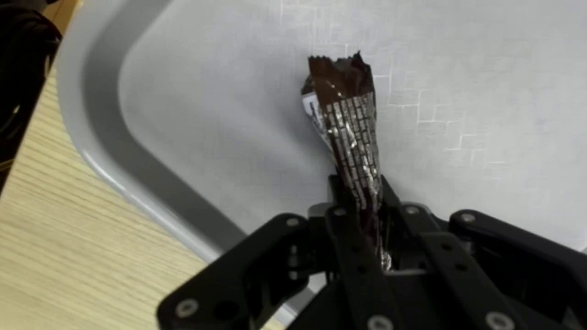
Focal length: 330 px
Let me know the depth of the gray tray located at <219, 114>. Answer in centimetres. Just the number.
17.4
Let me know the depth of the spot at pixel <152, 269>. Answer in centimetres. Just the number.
19.7
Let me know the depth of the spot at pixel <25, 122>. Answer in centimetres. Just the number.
28.7
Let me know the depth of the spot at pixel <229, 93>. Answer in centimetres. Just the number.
17.1
